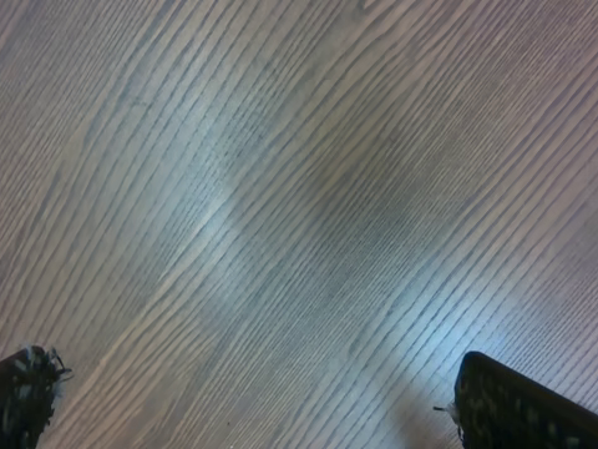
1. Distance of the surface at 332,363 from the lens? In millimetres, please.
358 millimetres
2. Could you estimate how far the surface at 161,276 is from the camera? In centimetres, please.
33.5 centimetres
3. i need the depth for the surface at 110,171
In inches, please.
12.5 inches
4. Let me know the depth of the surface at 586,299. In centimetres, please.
36.3 centimetres
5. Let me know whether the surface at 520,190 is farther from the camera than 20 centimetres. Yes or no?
yes
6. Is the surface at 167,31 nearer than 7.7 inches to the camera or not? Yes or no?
no
